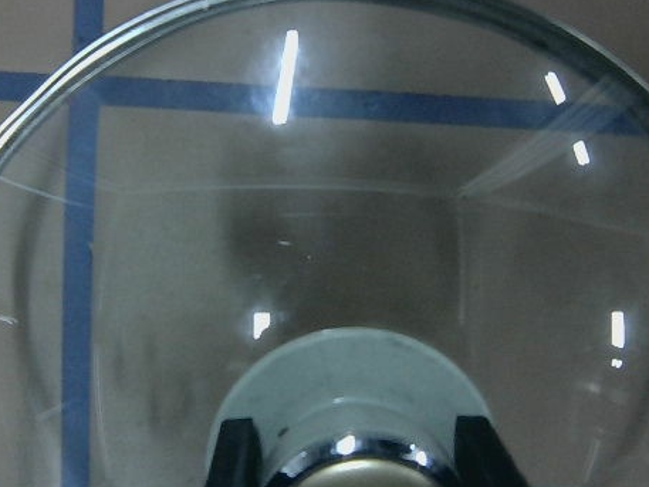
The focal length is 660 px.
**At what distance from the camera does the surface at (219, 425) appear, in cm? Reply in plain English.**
It's 16.5 cm away.

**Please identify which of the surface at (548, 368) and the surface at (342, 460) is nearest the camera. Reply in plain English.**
The closer one is the surface at (342, 460).

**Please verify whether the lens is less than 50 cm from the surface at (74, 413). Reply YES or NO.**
YES

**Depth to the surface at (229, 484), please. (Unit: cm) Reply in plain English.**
12.7 cm, roughly.

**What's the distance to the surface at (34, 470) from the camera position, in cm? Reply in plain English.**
That's 23.3 cm.

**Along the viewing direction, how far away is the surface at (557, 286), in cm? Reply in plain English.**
Estimated at 24.0 cm.

